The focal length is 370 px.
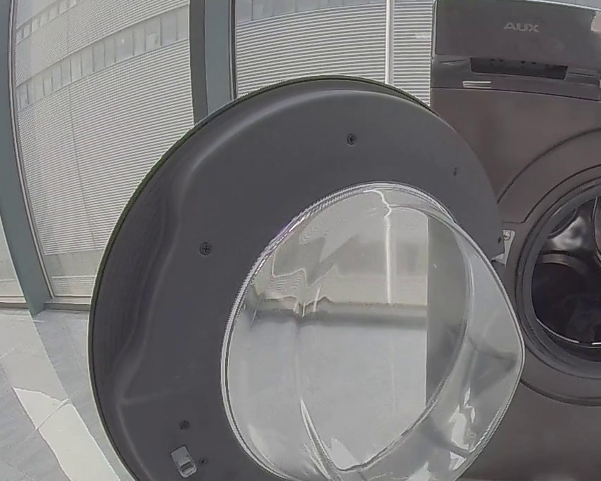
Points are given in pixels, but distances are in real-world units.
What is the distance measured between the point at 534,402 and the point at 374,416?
34.2 cm

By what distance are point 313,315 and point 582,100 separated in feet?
1.35

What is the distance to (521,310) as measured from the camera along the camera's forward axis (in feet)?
1.50

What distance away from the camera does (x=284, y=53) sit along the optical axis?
129.2cm

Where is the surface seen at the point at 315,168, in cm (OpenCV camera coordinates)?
(0.9, -5.1, 26.6)

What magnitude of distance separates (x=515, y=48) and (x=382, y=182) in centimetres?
27.2

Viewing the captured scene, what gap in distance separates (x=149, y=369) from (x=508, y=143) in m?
0.45

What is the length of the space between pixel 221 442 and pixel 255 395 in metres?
0.05

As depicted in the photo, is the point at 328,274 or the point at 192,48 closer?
the point at 328,274

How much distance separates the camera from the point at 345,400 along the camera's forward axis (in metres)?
0.31

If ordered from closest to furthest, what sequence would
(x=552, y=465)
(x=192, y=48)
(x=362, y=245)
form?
(x=362, y=245)
(x=552, y=465)
(x=192, y=48)

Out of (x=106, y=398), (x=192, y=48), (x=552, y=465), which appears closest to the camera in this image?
(x=106, y=398)

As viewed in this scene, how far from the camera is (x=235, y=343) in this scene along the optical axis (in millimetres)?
254

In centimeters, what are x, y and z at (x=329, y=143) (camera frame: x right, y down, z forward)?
(1.8, -6.9, 26.8)

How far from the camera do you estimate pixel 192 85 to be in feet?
4.18

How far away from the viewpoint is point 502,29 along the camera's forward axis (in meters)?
0.38

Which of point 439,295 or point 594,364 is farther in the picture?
point 594,364

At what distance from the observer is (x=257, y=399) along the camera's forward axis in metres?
0.26

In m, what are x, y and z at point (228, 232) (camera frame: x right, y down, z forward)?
(-0.046, -0.006, 0.245)

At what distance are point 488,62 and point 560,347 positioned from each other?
46.4 centimetres

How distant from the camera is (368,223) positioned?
0.962ft

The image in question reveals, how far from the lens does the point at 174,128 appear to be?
1455 millimetres

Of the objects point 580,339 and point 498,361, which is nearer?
point 498,361
